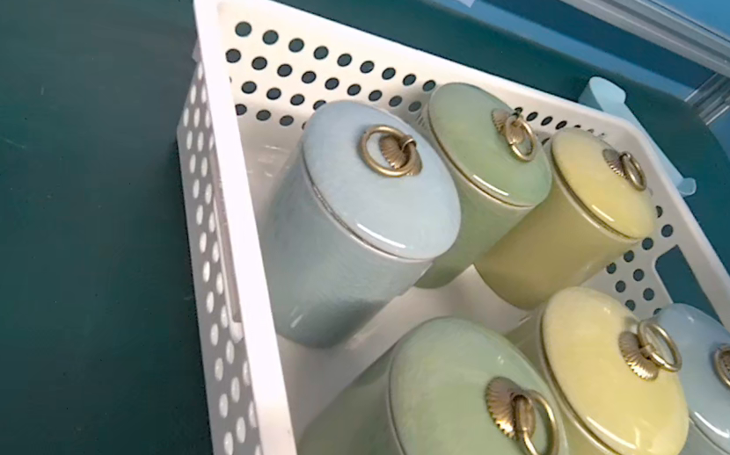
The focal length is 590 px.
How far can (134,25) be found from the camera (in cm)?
34.4

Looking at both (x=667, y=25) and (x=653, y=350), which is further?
(x=667, y=25)

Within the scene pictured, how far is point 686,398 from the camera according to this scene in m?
0.268

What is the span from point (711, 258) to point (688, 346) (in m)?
0.121

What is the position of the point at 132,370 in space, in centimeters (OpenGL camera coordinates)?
(-9.6, -5.5, -23.4)

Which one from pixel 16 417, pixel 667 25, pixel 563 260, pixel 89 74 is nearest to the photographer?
pixel 16 417

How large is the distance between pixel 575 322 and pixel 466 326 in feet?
0.198

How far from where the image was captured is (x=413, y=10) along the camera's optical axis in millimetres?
541

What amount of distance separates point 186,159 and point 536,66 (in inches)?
17.10

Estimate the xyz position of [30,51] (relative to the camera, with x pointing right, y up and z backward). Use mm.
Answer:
(-172, 83, -294)

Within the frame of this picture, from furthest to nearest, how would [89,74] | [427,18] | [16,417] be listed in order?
[427,18] > [89,74] > [16,417]

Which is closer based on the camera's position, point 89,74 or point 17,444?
point 17,444

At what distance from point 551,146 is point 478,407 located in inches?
7.29

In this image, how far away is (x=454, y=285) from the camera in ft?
1.179

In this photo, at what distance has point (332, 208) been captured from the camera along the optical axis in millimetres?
225

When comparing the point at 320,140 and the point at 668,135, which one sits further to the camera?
the point at 668,135

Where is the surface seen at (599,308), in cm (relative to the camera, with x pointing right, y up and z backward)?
(10.1, -3.4, -26.3)

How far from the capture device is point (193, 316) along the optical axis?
0.860 feet

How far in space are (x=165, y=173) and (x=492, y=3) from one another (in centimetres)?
42.9

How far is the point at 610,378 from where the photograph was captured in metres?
0.240

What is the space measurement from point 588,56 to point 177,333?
1.977 feet

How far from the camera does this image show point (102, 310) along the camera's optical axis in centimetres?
24.1

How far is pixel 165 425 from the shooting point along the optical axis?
230 millimetres
